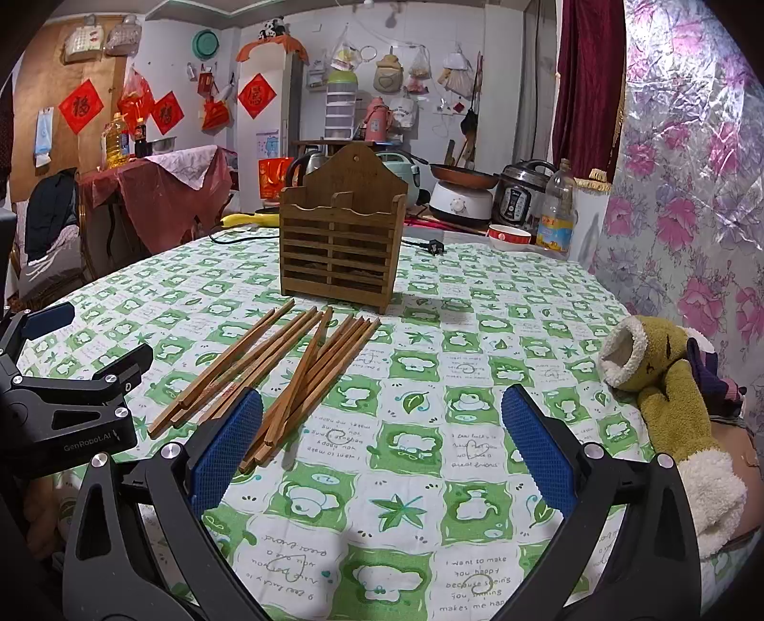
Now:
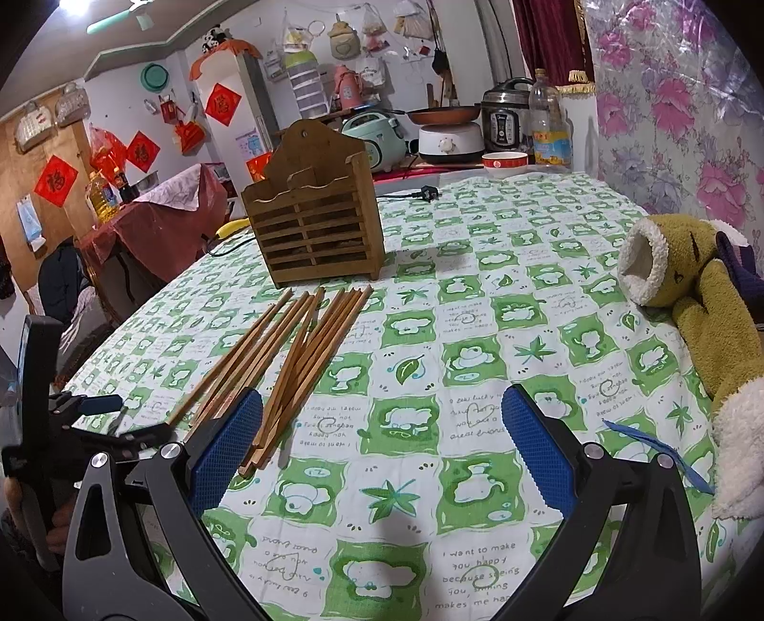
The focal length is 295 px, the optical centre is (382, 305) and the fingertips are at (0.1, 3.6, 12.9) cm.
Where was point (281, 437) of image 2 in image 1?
[286, 439]
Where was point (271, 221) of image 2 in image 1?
[301, 230]
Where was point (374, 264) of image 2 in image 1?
[386, 300]
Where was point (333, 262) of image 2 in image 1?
[347, 287]
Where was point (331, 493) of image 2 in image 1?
[340, 500]
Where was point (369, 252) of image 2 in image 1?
[385, 288]
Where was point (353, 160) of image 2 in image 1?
[399, 200]
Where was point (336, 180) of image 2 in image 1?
[379, 213]
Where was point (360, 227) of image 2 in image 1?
[385, 263]
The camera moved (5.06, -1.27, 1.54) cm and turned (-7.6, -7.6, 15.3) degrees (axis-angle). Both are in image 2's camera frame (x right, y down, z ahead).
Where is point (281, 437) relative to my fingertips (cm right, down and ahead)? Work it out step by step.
In image 1: (286, 439)
Lens distortion: too large to triangulate
Depth ≈ 17.5 cm
Right of the camera ≈ -6.8 cm
Down from the camera ≈ 8.8 cm
Offset = (right, down, depth) - fingertips = (-6.8, 8.8, 17.5) - (0.1, 3.6, 12.9) = (-6.9, 5.2, 4.6) cm
Would closing now pinch that exact spot? no
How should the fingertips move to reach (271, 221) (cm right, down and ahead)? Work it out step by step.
In image 1: (301, 230)
Lens distortion: too large to triangulate
Depth ≈ 31.7 cm
Right of the camera ≈ -13.0 cm
Down from the camera ≈ -9.8 cm
Offset = (right, down, depth) - fingertips = (-13.0, -9.8, 31.7) - (0.1, 3.6, 12.9) = (-13.1, -13.4, 18.8) cm
Would closing now pinch that exact spot? no
